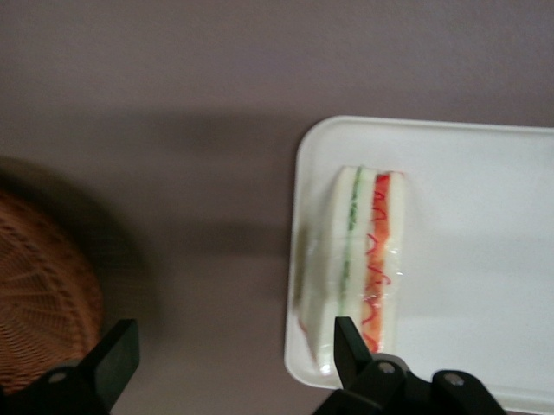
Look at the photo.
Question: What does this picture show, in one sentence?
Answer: A wrapped sandwich lies on a white tray, with part of a brown wicker basket to the left and dark gripper fingers at the bottom edge.

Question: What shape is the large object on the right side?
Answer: It looks rectangular with rounded corners.

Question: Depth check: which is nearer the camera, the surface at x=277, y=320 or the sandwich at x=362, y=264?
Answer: The sandwich at x=362, y=264.

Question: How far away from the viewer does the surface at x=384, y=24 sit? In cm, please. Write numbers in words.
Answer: Twenty-three centimetres.

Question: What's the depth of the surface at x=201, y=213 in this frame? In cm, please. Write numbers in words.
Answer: Thirty centimetres.

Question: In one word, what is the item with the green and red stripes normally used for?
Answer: Eating

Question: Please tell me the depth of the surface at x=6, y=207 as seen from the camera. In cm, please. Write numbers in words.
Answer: Twenty-five centimetres.

